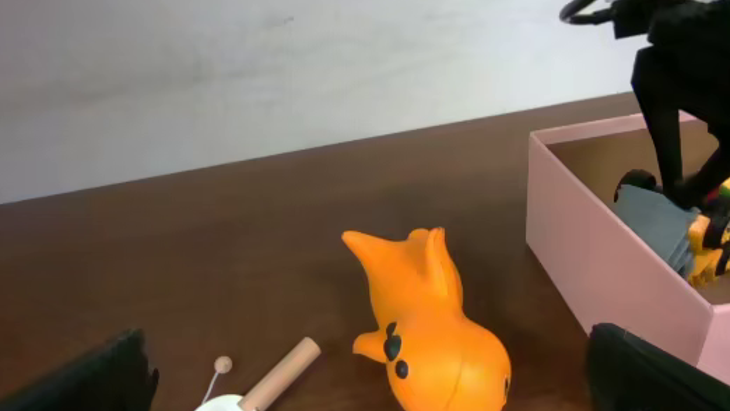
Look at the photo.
The camera depth at the point at (x=48, y=207) is 599 millimetres.
Seen from the camera, the point at (x=220, y=0) lies at a depth of 532 millimetres.
The point at (x=470, y=208) appears at a camera distance of 439 millimetres.
